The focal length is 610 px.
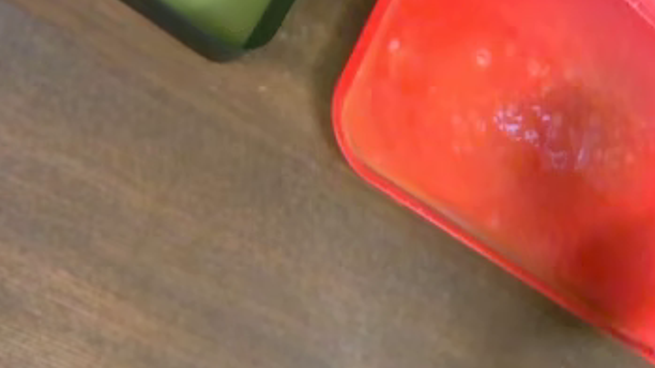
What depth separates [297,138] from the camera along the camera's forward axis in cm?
39.2

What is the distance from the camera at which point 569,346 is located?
0.462 meters

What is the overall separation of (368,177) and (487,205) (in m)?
0.101

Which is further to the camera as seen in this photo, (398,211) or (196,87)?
(398,211)

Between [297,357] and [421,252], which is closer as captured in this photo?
[297,357]

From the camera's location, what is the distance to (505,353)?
1.426ft

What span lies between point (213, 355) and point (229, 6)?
20.9 centimetres

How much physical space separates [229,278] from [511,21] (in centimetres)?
29.9

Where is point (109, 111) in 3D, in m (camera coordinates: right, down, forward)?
(-0.120, -0.039, 0.346)

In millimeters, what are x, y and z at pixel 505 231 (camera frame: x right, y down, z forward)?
(133, 36, 450)

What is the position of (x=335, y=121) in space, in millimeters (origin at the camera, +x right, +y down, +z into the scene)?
(5, -40, 401)

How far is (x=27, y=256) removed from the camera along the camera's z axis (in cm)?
31.5

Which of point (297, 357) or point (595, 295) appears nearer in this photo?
point (297, 357)

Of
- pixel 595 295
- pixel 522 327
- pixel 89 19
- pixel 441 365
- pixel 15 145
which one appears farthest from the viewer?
pixel 595 295

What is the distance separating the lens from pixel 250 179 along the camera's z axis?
37.4 centimetres

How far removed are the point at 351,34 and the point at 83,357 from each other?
10.32 inches

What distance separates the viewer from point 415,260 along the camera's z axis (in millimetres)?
414

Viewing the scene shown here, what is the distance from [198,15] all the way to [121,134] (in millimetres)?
85

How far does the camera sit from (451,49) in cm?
45.3

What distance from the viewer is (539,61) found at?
49.1 centimetres

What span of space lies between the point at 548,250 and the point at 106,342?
326 mm

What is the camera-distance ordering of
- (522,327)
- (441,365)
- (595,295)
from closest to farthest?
(441,365) → (522,327) → (595,295)

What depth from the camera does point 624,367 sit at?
484mm
